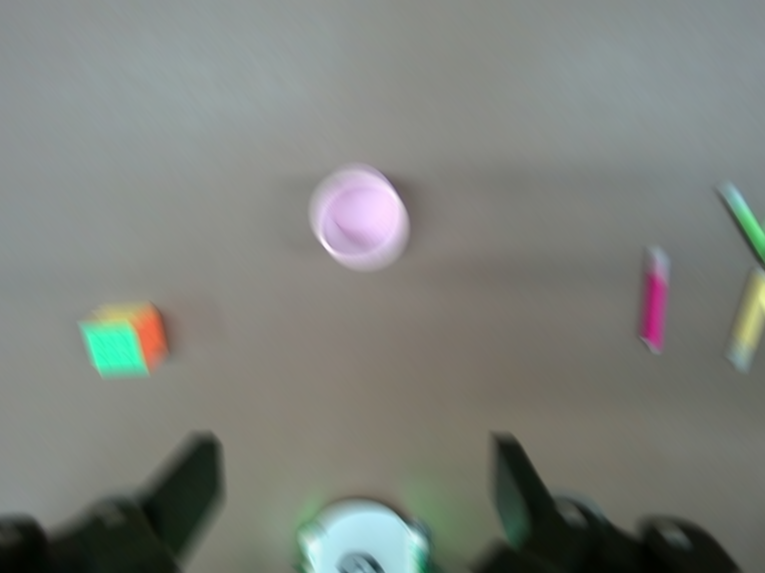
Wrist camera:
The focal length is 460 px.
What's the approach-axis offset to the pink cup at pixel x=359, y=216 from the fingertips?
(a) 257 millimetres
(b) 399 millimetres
b
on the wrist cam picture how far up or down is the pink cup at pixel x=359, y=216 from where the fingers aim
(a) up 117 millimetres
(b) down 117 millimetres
a
